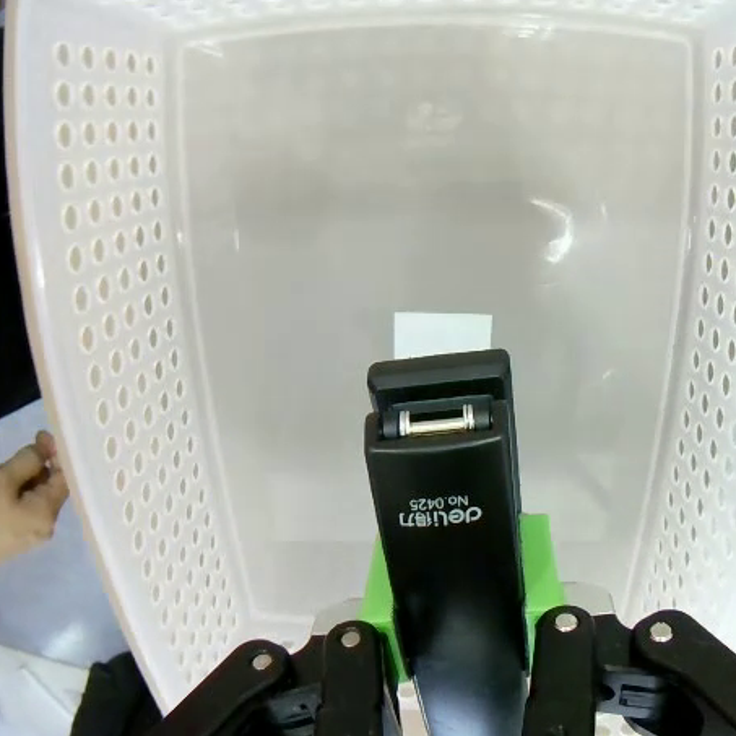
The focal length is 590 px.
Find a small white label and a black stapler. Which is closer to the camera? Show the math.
Small white label: pixel (442, 332), depth ~ 21.3 cm
Black stapler: pixel (445, 548), depth ~ 11.3 cm
Comparison: 11.3 < 21.3
Closer: black stapler
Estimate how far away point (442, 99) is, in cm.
18.0
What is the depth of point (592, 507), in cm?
24.1
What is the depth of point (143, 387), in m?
0.185
